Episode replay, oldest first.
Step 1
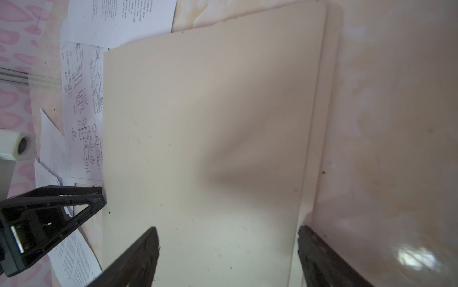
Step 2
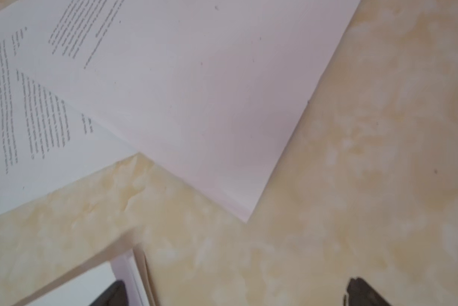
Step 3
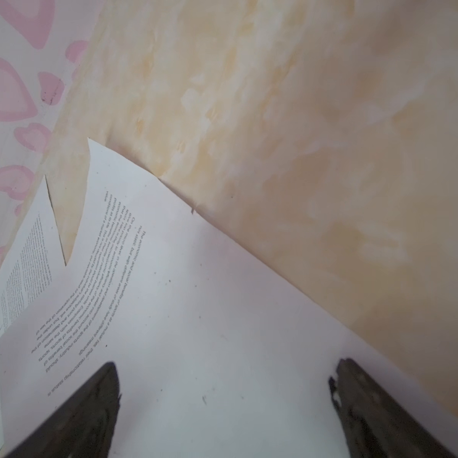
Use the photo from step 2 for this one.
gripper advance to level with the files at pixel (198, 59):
16.3 cm
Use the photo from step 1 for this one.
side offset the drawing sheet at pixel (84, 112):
left: 25.0 cm
